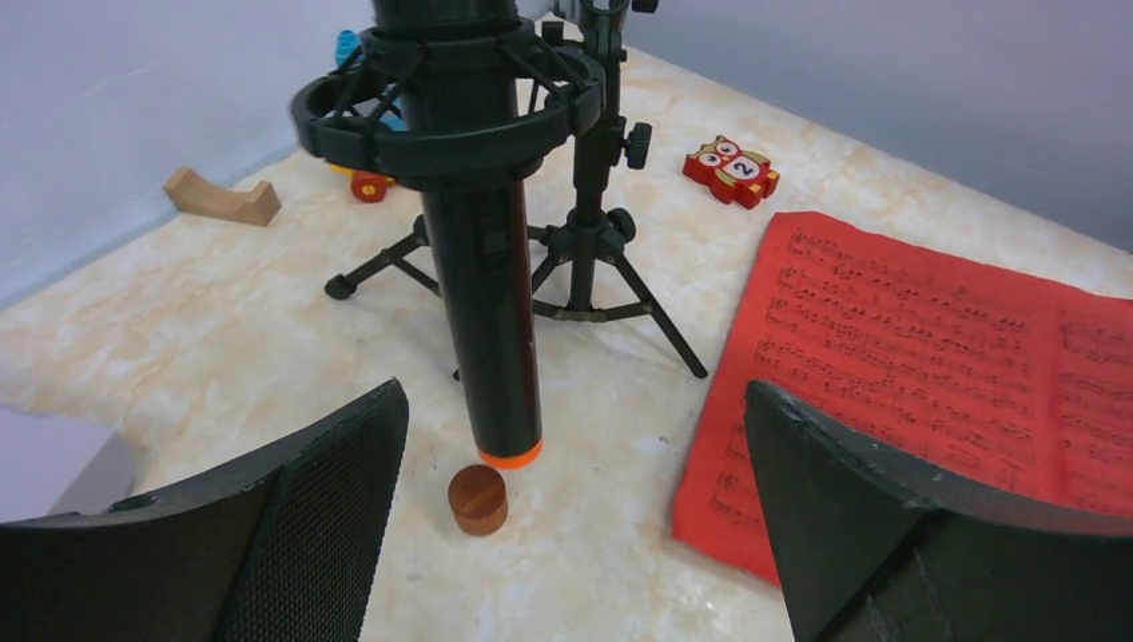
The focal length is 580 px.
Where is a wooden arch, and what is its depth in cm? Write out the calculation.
Position in the image: (223, 198)
Edge pixels: (163, 187), (280, 206)
Size in pixels = sqrt((280 - 163)**2 + (206 - 187)**2) = 119 px
Real size ~ 8.5 cm
Distance = focal length * real size / size in pixels = 580 * 8.5 / 119 = 41.4 cm
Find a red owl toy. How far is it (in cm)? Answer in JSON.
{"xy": [732, 171], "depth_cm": 47.7}
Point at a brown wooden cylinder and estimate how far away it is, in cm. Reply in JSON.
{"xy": [477, 499], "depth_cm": 29.2}
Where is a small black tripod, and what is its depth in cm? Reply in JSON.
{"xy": [588, 254], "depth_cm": 33.2}
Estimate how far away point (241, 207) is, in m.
0.438
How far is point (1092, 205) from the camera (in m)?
0.509
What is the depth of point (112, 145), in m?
0.418
